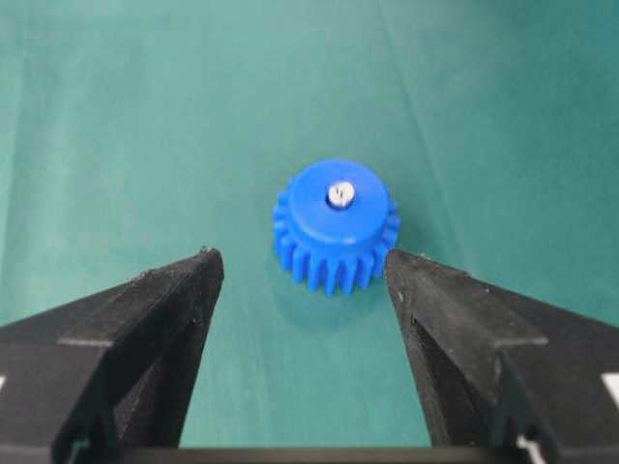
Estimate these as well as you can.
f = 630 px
gripper opening for the gear seen at (336,222): 6.3 cm.
range to the gear seen at (336,222): 29.8 cm.
